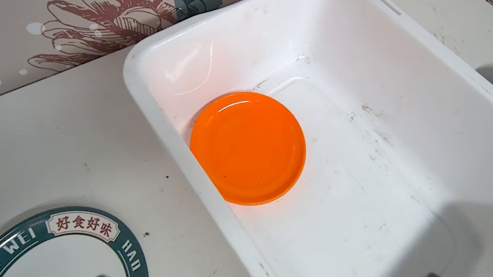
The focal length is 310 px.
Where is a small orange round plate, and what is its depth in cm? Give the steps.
Location: (246, 144)
Endpoints: (218, 99), (284, 193)
Size in pixels = √((284 - 218)² + (193 - 99)²) = 115 px
Physical size ≈ 15.0 cm
Distance from the camera = focal length × physical size / size in pixels = 310 × 15.0 / 115 = 40.4 cm
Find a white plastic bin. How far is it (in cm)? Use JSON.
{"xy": [438, 183], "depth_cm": 42.6}
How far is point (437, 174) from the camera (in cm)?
42.4
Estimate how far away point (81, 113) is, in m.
0.423
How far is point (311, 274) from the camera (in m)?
0.359
